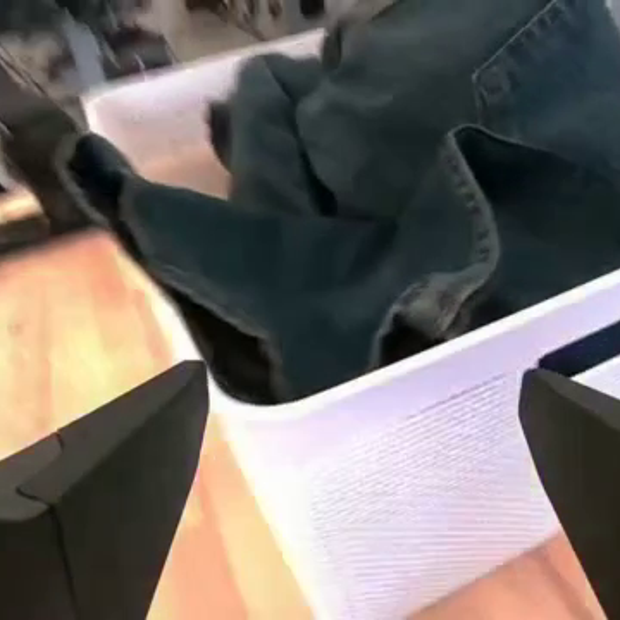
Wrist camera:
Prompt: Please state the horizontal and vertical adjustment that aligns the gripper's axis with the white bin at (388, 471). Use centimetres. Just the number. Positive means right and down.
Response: (+1.7, +6.7)

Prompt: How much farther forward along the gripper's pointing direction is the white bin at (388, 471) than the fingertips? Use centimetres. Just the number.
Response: 7.0

